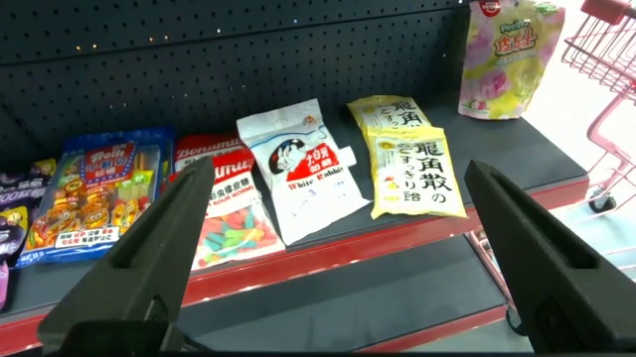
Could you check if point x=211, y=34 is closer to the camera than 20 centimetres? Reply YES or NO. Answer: NO.
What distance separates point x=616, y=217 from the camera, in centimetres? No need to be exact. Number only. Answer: 111
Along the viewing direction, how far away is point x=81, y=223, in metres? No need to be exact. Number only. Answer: 0.43
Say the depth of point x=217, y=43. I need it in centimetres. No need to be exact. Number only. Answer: 51
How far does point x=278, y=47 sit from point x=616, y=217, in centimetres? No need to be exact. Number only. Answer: 127
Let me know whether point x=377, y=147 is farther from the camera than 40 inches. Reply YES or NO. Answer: NO.
